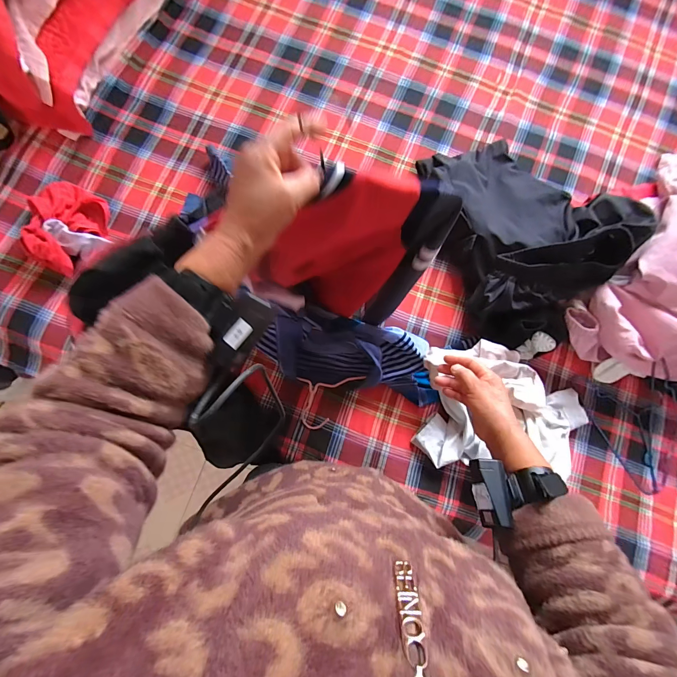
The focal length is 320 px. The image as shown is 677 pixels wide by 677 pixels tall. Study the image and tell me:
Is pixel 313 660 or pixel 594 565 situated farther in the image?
pixel 594 565

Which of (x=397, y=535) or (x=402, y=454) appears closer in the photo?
(x=397, y=535)

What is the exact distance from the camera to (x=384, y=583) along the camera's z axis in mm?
203

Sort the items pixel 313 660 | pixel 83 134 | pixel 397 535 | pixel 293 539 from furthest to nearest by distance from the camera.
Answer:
pixel 83 134, pixel 397 535, pixel 293 539, pixel 313 660

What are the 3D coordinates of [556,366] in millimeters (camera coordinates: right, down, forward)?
(489, 63, 717)

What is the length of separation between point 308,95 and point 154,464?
2.911ft

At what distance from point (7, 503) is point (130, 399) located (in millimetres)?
84

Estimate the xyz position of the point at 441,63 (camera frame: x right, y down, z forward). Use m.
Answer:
(0.260, -0.692, 0.807)

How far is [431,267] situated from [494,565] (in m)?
0.605

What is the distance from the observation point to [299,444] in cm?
66.2

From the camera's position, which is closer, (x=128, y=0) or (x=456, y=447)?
(x=456, y=447)

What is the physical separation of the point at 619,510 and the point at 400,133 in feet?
3.181

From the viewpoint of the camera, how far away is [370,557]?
0.692 ft

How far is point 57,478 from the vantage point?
186mm

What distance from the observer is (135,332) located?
246 mm

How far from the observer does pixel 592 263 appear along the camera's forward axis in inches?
24.41

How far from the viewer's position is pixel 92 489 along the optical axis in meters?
0.192

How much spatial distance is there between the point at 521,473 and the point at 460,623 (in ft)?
0.734

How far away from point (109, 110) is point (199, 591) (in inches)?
39.08

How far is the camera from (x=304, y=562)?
18.2cm

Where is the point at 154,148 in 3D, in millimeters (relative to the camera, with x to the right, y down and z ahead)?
(-431, -445, 748)

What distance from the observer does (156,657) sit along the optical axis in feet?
0.428

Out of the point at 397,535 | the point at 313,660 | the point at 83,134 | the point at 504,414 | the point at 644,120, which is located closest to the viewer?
the point at 313,660
